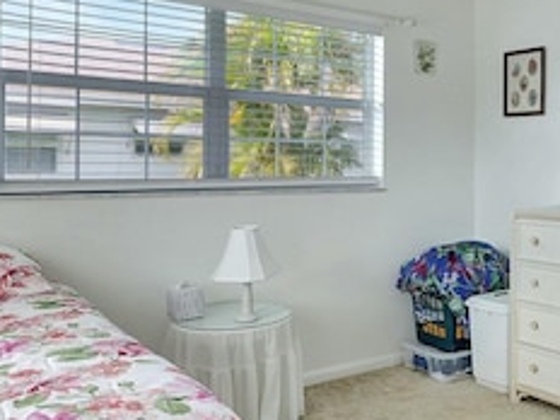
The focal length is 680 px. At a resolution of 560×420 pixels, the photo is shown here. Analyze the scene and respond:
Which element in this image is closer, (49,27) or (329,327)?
(49,27)

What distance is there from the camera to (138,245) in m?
3.38

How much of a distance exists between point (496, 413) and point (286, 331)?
106cm

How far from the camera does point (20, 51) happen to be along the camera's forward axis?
3.18m

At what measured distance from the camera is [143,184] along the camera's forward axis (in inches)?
133

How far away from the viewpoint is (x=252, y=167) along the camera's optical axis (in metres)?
3.64

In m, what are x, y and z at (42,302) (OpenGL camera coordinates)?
(-0.76, -0.31, -2.67)

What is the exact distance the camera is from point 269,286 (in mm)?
3716

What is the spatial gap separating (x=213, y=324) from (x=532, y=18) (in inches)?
96.4

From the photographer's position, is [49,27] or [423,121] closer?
[49,27]

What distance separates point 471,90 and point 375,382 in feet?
6.21

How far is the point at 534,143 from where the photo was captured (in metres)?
3.74

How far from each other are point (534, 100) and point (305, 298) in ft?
5.65

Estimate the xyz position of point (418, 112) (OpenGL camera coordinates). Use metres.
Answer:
(0.85, 0.59, -4.01)

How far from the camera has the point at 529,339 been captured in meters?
3.15

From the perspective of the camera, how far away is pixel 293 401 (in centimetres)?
316

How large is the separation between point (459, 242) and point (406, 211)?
42cm

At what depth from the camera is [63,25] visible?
10.6 ft

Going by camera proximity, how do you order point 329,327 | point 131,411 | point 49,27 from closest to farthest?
point 131,411
point 49,27
point 329,327

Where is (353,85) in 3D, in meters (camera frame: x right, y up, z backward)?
(0.44, 0.71, -3.89)

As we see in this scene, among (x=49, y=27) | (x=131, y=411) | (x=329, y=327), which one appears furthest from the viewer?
(x=329, y=327)

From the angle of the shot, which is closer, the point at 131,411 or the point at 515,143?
the point at 131,411

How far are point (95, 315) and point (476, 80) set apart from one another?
2.74m
